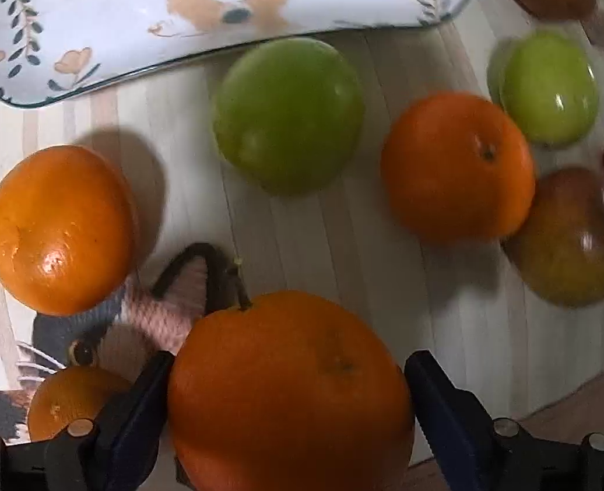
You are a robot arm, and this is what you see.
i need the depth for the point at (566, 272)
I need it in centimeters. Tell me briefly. About 10.9 cm from the camera.
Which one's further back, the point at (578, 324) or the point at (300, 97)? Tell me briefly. I think the point at (578, 324).
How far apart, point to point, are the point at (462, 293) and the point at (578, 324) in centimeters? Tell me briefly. I get 9.1 cm.
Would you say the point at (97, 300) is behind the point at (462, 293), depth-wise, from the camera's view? Nope
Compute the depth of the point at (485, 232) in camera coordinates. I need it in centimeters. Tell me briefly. Somewhere near 11.3 cm.
